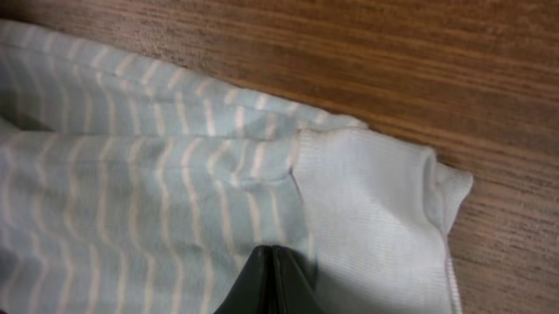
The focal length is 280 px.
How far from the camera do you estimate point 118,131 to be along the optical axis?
102mm

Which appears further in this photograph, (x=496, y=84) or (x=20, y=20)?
(x=20, y=20)

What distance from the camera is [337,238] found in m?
0.085

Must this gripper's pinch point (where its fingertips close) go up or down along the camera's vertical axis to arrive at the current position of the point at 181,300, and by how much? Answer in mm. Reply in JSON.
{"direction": "down", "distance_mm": 17}

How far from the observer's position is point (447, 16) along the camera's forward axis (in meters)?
0.085

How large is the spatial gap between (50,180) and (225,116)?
7.4 cm

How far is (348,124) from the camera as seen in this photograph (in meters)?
0.087

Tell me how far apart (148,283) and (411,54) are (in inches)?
4.70

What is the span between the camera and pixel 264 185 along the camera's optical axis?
8.9 cm

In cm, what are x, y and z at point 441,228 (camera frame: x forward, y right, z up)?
(7.9, 4.6, -2.0)

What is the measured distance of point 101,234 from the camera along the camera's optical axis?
0.105m

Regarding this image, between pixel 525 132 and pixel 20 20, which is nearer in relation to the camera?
pixel 525 132

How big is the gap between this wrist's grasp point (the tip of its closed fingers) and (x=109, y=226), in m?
0.063

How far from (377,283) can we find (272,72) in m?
0.073

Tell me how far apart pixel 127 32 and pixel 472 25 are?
113 millimetres

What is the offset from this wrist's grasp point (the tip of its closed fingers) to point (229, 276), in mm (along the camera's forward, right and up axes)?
(2, -16, -6)

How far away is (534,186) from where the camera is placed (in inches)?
3.32

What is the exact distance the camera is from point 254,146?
8.9 centimetres

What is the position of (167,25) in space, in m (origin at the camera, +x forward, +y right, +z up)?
(0.099, -0.038, 0.046)

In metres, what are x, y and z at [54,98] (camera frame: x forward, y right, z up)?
(0.106, -0.084, 0.022)

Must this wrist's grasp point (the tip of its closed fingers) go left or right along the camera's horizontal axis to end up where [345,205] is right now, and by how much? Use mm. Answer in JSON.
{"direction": "right", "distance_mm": 20}

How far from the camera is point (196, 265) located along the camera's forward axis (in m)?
0.099

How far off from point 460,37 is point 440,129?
0.028 meters

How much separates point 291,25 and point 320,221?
0.063m
